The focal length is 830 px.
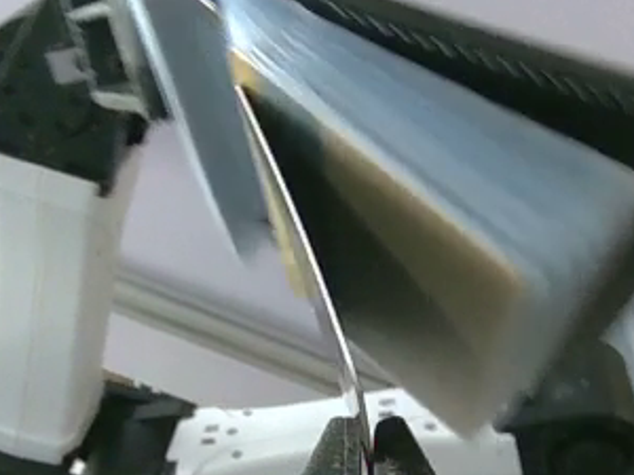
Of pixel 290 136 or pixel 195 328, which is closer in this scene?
pixel 290 136

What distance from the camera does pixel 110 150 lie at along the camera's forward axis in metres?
0.358

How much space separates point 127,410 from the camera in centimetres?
49.4

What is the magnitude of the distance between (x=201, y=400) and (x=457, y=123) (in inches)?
31.15

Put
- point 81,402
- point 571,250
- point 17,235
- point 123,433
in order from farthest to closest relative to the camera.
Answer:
point 123,433, point 81,402, point 17,235, point 571,250

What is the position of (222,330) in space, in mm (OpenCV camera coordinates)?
(-89, 90, 798)

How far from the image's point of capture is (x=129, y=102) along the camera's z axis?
251mm

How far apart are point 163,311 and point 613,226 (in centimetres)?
72.3

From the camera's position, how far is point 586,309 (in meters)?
0.099

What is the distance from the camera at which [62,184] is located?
14.49 inches

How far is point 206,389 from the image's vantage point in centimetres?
84.8

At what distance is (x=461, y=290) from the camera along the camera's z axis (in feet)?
0.350

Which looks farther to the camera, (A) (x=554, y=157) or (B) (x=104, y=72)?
(B) (x=104, y=72)

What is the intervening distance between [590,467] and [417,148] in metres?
0.353

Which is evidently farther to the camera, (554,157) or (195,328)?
(195,328)

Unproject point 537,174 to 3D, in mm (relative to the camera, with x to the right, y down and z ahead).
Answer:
(26, -8, 99)

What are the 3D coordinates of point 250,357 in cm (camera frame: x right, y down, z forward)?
(-6.4, 11.7, 80.1)

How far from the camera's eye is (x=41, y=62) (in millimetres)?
332

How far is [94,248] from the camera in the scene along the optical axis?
0.391 m

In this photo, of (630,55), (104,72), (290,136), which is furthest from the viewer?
(630,55)

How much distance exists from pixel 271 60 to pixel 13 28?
24.4 cm

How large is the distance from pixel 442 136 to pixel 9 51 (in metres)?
0.271

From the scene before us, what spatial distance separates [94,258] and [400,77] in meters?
0.312
